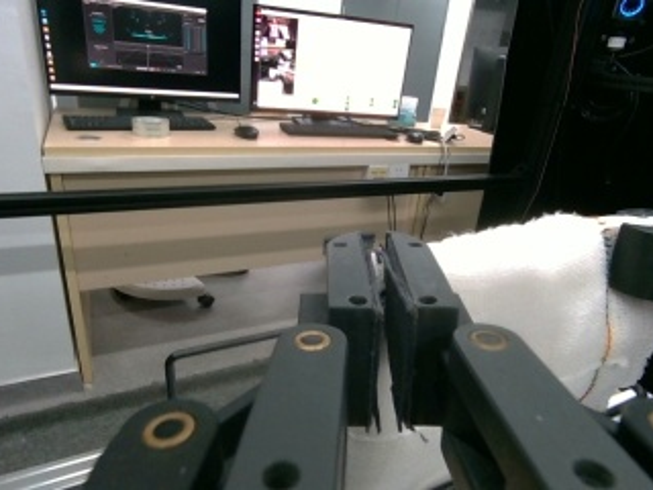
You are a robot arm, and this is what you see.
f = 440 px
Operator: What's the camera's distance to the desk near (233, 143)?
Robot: Approx. 1.32 m.
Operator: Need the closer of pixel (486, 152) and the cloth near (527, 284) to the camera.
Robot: The cloth near (527, 284).
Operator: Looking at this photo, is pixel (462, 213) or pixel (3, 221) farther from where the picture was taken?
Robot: Pixel (462, 213).
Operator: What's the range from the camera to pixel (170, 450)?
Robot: Approx. 0.05 m.
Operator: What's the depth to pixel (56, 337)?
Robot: Approx. 1.24 m.
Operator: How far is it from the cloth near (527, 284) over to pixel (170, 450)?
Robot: Approx. 0.14 m.
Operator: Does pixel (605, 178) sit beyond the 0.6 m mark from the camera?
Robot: Yes.
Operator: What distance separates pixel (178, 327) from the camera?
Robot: Approx. 1.67 m.
